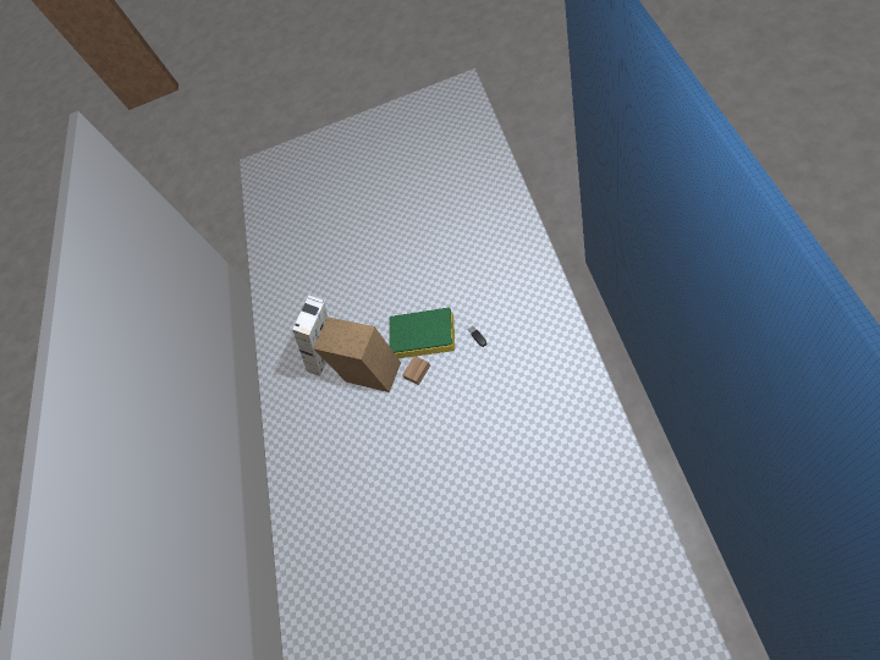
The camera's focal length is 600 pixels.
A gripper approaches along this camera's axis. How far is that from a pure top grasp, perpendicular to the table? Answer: 32°.
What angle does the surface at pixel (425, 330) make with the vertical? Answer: 90°.
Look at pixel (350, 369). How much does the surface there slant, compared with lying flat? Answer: 90°.
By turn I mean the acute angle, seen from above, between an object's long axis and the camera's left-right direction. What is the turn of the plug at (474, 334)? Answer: 57°.
